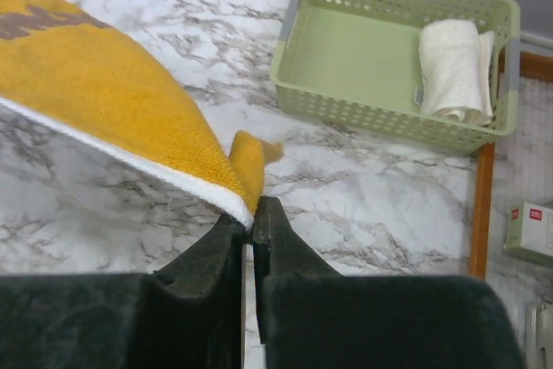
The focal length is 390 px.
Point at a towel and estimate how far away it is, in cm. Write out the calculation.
Location: (455, 52)
Endpoints: (422, 71), (487, 72)
Span in pixels = √((487 - 422)² + (72 - 71)²) = 65 px
Real span ≈ 8.1 cm
Depth = focal length · real span / span in pixels = 390 · 8.1 / 65 = 48.6 cm
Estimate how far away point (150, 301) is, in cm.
3.5
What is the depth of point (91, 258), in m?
0.481
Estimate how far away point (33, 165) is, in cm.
52.5
